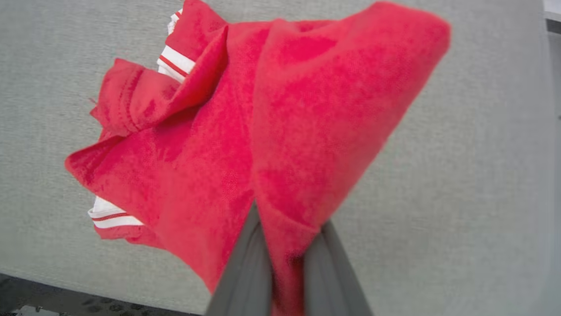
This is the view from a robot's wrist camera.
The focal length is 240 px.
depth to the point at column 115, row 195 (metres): 0.158
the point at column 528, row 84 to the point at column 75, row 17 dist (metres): 0.418
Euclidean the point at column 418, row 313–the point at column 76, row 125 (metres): 0.327
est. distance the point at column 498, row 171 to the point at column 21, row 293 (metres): 0.429
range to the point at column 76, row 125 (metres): 0.198
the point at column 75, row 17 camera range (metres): 0.204
